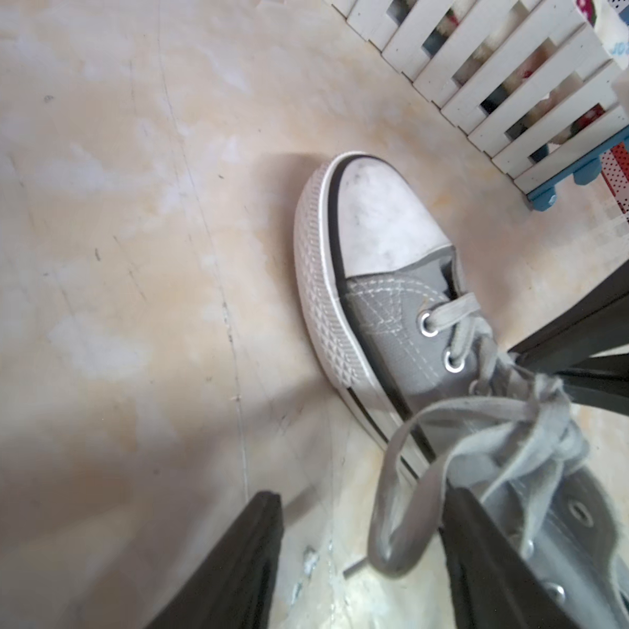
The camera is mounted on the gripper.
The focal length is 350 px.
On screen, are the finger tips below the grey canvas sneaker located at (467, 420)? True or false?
True.
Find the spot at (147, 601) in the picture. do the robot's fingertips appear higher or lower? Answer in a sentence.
In the picture, the robot's fingertips appear higher than the spot at (147, 601).
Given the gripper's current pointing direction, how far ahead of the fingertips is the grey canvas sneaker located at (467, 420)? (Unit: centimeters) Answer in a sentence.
Ignoring sideways offset, the grey canvas sneaker located at (467, 420) is ahead of the fingertips along the gripper's pointing direction by 2.5 centimeters.
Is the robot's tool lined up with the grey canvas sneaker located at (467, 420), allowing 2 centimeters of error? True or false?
false
